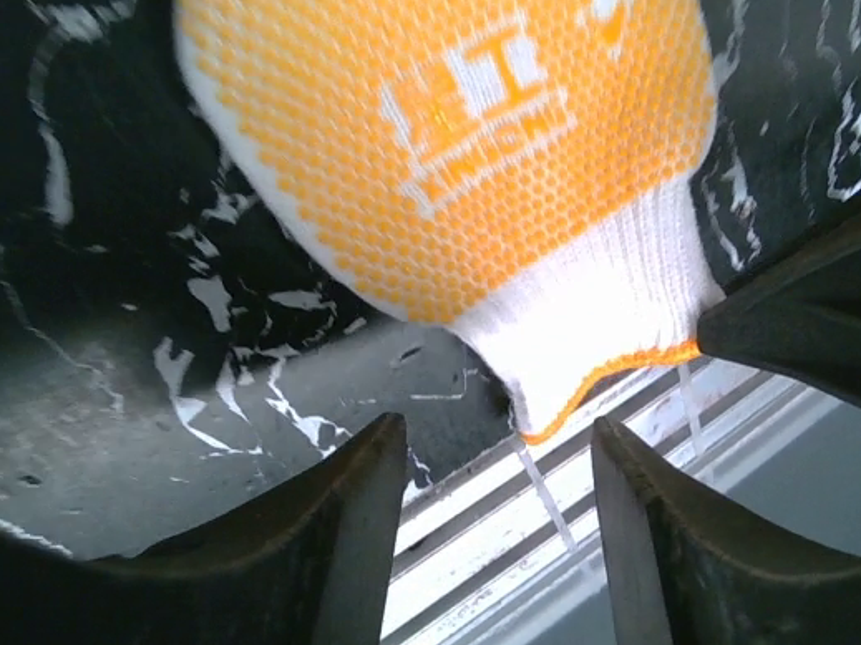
Query: How far must you still advance to be level with the white orange-cuffed glove @ (x=471, y=121) in centimeters? Round it.
Result: 5
Query: Follow the gripper's pointing line: does it get within 1.9 centimetres of the white orange-cuffed glove @ (x=471, y=121)? (yes/no)
Result: No
